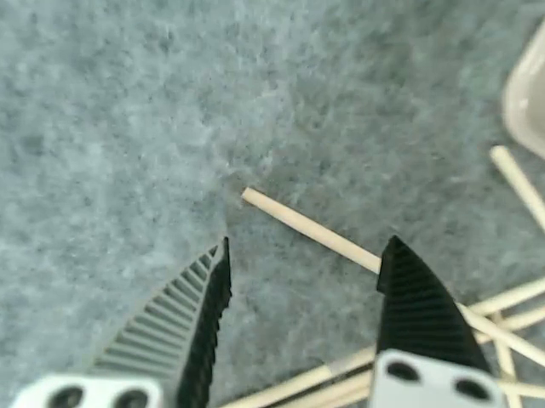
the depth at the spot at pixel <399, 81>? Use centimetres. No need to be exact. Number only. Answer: 13
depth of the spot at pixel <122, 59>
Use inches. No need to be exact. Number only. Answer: 5
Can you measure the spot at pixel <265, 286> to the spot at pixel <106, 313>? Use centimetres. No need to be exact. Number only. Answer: 6
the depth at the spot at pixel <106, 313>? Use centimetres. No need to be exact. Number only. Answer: 15
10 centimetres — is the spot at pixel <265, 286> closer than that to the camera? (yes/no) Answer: no
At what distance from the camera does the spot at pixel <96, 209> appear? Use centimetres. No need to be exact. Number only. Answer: 14
